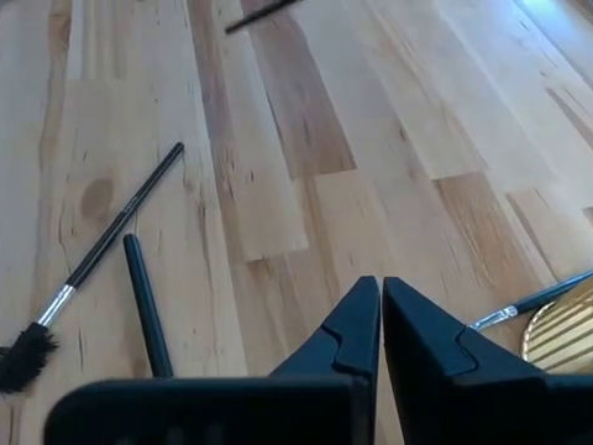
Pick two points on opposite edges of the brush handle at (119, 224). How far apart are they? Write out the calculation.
Physical size ≈ 12.4 cm
Edges: (40, 324), (182, 145)
Size in the image = √((182 - 40)² + (324 - 145)²) = 228 px
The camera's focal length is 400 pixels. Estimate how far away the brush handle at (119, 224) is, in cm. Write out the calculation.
Distance from the camera = focal length · physical size / size in the image = 400 · 12.4 / 228 = 21.8 cm
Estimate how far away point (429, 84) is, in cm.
31.5
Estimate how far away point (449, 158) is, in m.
0.274
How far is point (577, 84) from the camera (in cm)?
33.7
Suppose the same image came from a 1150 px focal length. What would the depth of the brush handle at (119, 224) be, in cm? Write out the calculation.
Distance from the camera = focal length · physical size / size in the image = 1150 · 12.4 / 228 = 62.5 cm
